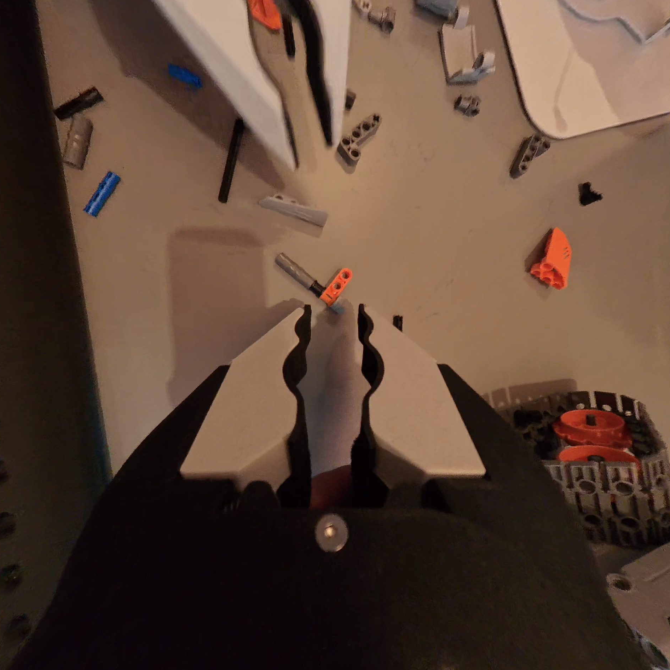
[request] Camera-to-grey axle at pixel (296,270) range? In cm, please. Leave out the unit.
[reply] 16.3
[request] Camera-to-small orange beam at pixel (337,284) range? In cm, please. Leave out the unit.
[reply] 17.0
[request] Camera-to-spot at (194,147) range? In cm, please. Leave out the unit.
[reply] 15.5
